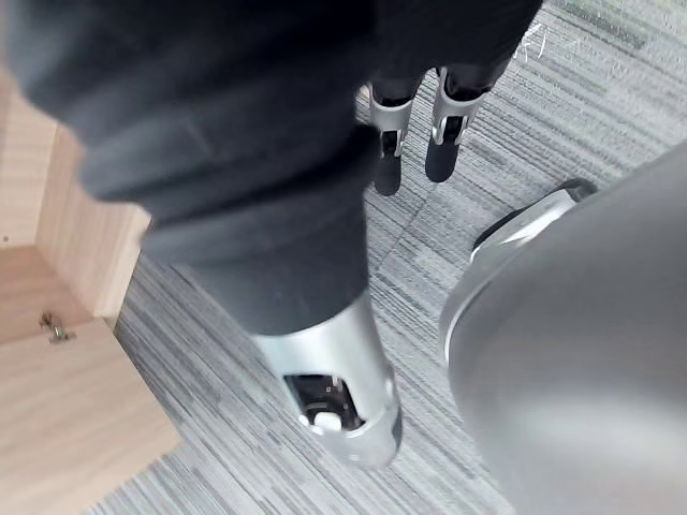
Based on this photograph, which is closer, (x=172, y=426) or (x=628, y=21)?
(x=628, y=21)

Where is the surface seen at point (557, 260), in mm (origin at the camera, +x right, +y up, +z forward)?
(85, 4, 123)

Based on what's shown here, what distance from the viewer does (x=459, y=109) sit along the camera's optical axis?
13.8 cm

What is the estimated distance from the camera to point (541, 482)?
11.3 centimetres

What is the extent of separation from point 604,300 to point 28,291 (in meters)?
1.212

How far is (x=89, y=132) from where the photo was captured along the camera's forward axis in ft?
0.133

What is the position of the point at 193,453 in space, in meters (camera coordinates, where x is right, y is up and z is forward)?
(-0.392, -0.510, 0.913)

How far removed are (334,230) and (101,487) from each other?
0.988 m

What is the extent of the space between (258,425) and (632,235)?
844mm

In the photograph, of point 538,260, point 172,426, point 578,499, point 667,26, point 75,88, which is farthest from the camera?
point 172,426

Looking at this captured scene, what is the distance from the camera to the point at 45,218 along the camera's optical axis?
928mm

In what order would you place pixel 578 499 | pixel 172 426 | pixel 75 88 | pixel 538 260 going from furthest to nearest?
pixel 172 426 → pixel 538 260 → pixel 578 499 → pixel 75 88

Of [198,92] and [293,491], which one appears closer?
[198,92]

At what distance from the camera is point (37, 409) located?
0.737 m

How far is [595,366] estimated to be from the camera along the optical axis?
9.7 cm

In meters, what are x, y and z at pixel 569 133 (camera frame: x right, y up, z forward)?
(0.334, 0.196, 0.458)

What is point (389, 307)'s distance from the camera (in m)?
0.612

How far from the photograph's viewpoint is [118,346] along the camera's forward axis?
3.177 ft

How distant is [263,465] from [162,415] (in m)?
0.337

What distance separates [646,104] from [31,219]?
1.408m

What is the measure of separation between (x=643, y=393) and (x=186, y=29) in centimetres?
12.7

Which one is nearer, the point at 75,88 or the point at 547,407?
the point at 75,88

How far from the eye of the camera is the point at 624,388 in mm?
90
